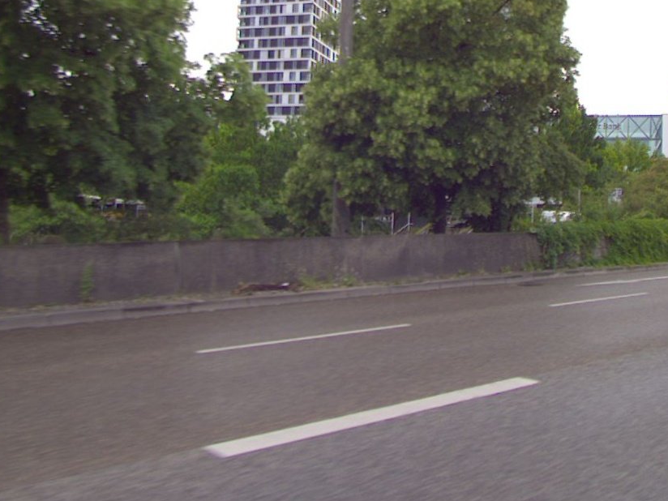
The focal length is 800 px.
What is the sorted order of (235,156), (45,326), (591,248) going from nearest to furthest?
(45,326) → (591,248) → (235,156)

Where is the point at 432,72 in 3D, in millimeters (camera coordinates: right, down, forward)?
(2045, -3543, 16387)

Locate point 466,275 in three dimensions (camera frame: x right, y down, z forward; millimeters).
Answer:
(2620, 466, 15977)

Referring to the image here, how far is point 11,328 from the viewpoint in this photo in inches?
396

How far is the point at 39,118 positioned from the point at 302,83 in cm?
724

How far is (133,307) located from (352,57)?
7667 millimetres

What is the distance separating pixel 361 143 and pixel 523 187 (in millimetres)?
4889

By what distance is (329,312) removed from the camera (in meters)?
11.3

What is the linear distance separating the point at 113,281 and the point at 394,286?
5027 mm

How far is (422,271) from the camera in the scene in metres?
16.0

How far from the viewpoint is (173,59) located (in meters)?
12.6

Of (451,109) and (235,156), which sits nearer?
(451,109)

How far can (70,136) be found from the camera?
11310 mm

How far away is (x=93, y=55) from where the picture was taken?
36.0 ft

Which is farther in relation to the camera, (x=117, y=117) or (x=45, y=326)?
(x=117, y=117)

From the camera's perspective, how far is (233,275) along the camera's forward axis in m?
13.1

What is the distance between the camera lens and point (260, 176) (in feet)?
194

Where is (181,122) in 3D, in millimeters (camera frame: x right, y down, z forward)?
(-2594, -2117, 13689)

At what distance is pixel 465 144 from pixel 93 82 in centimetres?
807

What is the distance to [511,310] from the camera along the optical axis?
36.7ft

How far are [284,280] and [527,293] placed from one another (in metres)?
4.05

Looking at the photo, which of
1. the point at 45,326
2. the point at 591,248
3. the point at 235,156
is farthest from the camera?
the point at 235,156
